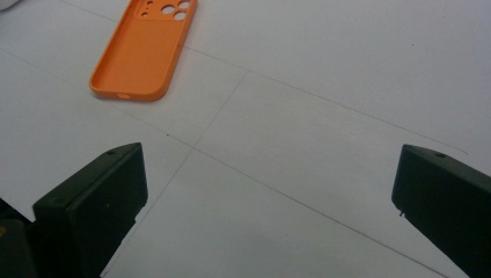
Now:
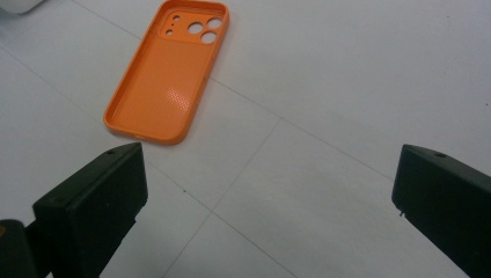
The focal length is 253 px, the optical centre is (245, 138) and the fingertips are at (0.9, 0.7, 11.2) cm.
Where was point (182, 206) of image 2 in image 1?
[166, 147]
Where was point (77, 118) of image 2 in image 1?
[63, 89]
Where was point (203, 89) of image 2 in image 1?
[179, 54]
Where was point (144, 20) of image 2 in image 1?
[120, 7]
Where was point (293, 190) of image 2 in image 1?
[263, 123]
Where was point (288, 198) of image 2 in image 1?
[260, 129]
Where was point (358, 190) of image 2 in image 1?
[318, 117]
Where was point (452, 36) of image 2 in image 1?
out of view
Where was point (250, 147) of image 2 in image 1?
[223, 95]
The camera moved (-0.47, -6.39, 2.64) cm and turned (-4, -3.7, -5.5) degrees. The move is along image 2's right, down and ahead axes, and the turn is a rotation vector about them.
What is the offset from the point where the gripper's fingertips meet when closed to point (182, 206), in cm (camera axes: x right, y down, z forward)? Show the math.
Same point in image 1: (166, 147)
Lens distortion: small
With the camera's turn undone = (166, 147) rotated by (4, 3.7, 5.5) degrees = (184, 123)
Shift in y = 123 - 206 = -83 px
Pixels from centre = 123 - 138 = -15 px
Depth = (focal length * move down - pixels from centre * move ahead) / shift = (253 * (-6.39) - (-15) * 2.64) / (-83) = (-1616.67 - (-39.6)) / (-83) = -1577.07 / (-83) = 19.0 cm
Right of the camera = (x - centre x) * depth / focal length = (182 - 245) * 19.0 / 253 = -4.7 cm
Down from the camera = (y - centre y) * depth / focal length = (206 - 138) * 19.0 / 253 = 5.1 cm
From the fingertips = (right, down, depth) - fingertips = (-4.7, 5.1, 19.0) - (0.9, 0.7, 11.2) = (-5.6, 4.4, 7.8) cm
Would the fingertips close on that exact spot? no
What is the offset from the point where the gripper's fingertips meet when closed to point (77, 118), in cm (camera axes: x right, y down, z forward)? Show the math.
Same point in image 1: (63, 89)
Lens distortion: small
With the camera's turn undone = (63, 89) rotated by (4, 3.7, 5.5) degrees = (90, 57)
Shift in y = 57 - 118 = -61 px
Pixels from centre = 57 - 138 = -81 px
Depth = (focal length * move down - pixels from centre * move ahead) / shift = (253 * (-6.39) - (-81) * 2.64) / (-61) = (-1616.67 - (-213.84)) / (-61) = -1402.83 / (-61) = 23.0 cm
Right of the camera ~ -15.4 cm
Down from the camera ~ -1.8 cm
From the fingertips = (right, down, depth) - fingertips = (-15.4, -1.8, 23.0) - (0.9, 0.7, 11.2) = (-16.3, -2.5, 11.8) cm
Would the fingertips close on that exact spot? no
